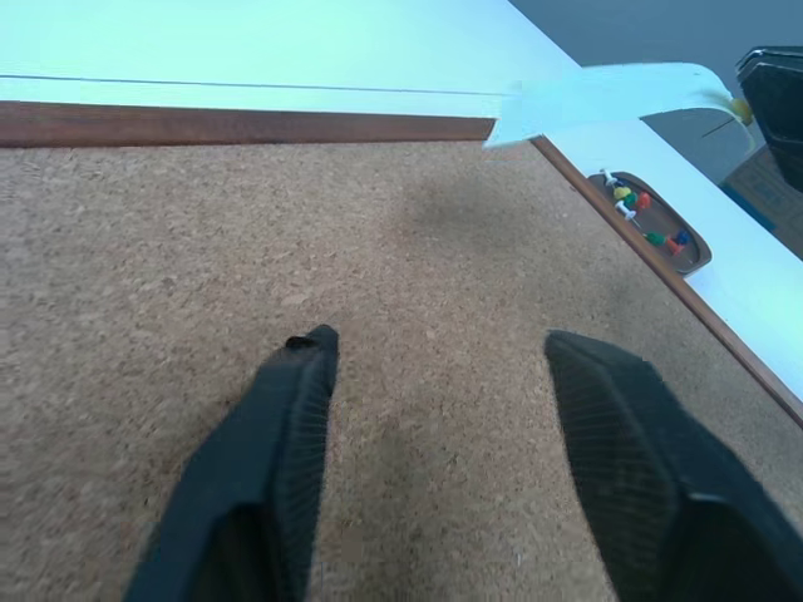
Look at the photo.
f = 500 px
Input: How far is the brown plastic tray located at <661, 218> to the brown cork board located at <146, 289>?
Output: ~34.1 cm
